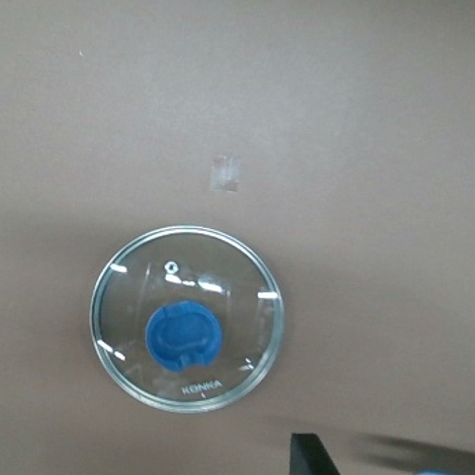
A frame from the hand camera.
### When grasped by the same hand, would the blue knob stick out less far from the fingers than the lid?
yes

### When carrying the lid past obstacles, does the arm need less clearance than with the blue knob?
no

